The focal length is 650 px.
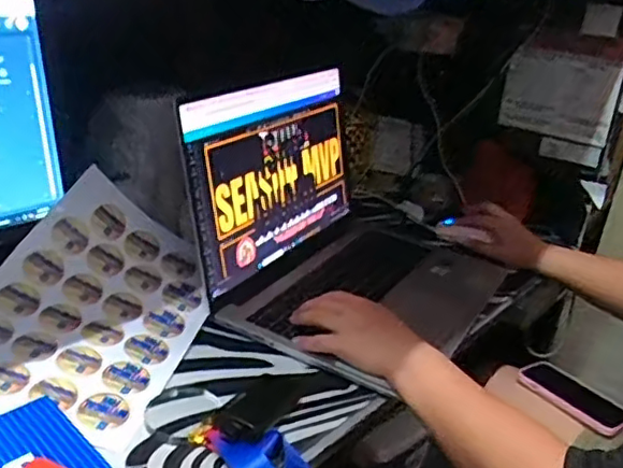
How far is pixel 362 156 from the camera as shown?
3.764ft

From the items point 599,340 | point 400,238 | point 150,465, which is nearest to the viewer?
point 150,465

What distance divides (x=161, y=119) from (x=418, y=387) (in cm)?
49.0

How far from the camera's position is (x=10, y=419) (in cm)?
52.5

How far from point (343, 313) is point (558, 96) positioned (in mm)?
596

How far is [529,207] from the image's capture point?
1.050 meters

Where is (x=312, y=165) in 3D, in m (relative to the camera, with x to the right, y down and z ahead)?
(0.001, -0.095, 0.902)

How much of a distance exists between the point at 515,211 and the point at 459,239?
16.6cm

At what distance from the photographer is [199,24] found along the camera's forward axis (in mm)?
795

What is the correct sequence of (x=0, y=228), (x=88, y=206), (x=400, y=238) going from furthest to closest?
1. (x=400, y=238)
2. (x=88, y=206)
3. (x=0, y=228)

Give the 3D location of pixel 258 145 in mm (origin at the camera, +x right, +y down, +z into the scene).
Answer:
(-64, -106, 789)

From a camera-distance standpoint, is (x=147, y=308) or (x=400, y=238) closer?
(x=147, y=308)

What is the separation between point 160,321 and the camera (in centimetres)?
70.0

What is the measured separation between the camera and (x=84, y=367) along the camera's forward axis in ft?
2.006

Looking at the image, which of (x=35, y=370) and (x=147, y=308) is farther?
(x=147, y=308)

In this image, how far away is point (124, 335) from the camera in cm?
66.6

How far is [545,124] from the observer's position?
1.022 m

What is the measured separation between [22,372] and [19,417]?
7.6 cm

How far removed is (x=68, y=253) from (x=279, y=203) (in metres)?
0.264

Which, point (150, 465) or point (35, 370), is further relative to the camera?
point (35, 370)

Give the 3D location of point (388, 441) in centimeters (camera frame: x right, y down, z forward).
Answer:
(9.4, 25.4, 78.5)

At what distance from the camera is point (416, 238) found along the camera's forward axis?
983 mm

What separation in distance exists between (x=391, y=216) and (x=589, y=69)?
14.54 inches
